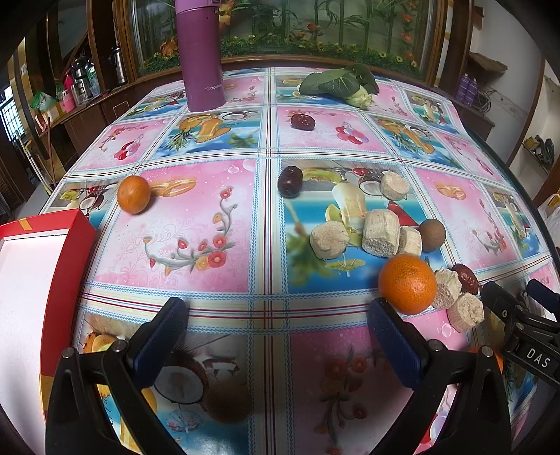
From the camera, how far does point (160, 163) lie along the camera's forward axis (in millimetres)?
194

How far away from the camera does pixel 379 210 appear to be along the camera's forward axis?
12.6 centimetres

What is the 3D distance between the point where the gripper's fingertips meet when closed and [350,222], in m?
0.071

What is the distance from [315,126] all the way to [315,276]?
196mm

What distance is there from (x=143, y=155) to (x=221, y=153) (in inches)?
4.14

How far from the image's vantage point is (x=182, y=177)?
0.581 feet

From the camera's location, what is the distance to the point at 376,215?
12.5 centimetres

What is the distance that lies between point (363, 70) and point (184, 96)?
0.336 metres

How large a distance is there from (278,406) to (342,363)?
39 millimetres

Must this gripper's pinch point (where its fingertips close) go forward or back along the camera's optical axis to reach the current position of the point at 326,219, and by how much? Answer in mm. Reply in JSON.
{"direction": "forward", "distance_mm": 19}

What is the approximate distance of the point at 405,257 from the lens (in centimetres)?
9.8

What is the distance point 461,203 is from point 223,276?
0.790 feet

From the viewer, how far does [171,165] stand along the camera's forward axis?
19.0 centimetres

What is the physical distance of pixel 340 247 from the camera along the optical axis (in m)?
0.124

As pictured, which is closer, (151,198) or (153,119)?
(151,198)

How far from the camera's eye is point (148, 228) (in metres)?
0.144

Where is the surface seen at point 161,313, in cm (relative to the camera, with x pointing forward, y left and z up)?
(8.7, 5.5, -3.6)

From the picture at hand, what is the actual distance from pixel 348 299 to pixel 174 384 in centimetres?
10.8

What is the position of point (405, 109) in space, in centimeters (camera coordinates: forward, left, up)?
(32.6, -25.9, 26.0)

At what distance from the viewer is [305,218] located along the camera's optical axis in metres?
0.150

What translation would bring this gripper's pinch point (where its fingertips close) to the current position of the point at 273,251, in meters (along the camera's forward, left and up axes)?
(0.004, 0.002, 0.026)

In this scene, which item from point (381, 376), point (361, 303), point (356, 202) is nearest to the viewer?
point (381, 376)

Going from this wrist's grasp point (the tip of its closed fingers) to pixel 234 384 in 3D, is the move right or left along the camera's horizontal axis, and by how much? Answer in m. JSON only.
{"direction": "left", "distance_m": 0.021}

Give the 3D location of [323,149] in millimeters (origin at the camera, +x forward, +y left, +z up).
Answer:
(203, -47, 88)

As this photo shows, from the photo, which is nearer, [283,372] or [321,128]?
[283,372]

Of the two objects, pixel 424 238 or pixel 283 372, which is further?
pixel 424 238

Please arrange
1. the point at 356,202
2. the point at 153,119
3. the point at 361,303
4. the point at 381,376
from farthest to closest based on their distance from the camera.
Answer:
the point at 153,119, the point at 356,202, the point at 361,303, the point at 381,376
